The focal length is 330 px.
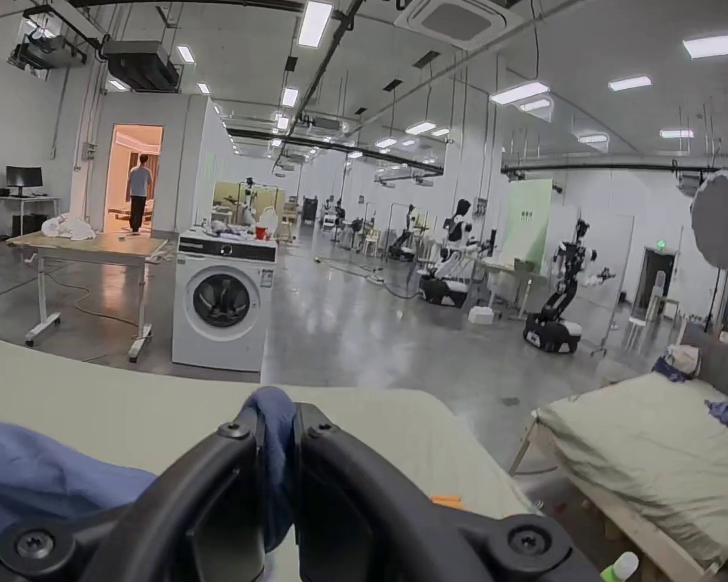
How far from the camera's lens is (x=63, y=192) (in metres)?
4.291

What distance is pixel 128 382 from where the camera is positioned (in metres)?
0.758

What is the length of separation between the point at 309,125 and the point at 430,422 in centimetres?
814.4

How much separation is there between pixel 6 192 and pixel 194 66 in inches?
232.37

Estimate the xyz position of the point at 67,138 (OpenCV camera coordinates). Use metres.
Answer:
(-5.408, -2.847, 4.048)

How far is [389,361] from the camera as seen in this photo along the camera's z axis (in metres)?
2.741

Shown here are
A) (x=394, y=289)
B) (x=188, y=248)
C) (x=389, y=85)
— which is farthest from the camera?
(x=389, y=85)

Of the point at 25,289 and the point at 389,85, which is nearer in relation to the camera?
the point at 25,289

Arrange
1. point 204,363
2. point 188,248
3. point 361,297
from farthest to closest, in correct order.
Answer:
point 361,297 > point 204,363 > point 188,248

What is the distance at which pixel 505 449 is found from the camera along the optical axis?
5.809 feet

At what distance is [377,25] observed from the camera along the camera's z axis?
562.9 centimetres

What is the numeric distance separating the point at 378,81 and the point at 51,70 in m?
8.032

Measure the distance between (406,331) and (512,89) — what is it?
409.5 cm

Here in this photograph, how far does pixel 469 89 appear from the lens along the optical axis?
6.339 m

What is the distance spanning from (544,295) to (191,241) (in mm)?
4995

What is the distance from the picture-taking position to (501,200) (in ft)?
23.329

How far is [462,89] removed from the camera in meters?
6.352

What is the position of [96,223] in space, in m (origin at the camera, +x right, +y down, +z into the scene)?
(-5.514, -1.366, 5.329)

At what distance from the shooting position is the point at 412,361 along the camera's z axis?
9.293ft

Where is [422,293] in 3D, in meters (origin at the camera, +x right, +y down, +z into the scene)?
(0.949, 0.045, 5.452)

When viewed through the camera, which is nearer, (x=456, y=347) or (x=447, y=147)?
(x=456, y=347)

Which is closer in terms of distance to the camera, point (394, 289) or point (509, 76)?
point (394, 289)

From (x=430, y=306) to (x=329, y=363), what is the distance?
2.635 m
